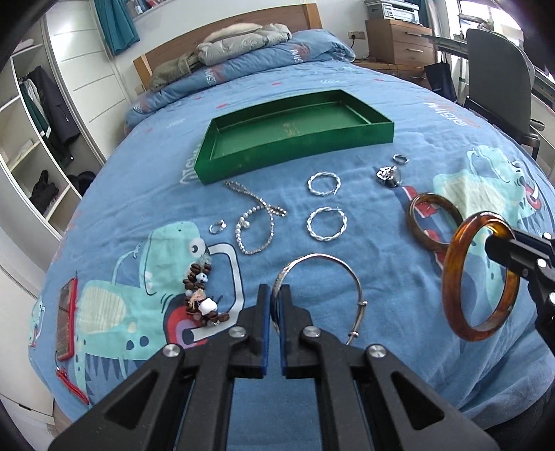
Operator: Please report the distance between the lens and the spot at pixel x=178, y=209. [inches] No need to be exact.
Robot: 11 inches
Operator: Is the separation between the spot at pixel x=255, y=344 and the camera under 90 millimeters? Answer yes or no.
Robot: yes
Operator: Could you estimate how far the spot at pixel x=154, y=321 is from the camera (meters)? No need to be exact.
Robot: 0.19 meters
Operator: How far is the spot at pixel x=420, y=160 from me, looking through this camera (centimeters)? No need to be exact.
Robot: 23 centimeters
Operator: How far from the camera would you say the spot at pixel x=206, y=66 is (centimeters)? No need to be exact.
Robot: 97 centimeters
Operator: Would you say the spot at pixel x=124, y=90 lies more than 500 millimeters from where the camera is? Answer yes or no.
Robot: yes
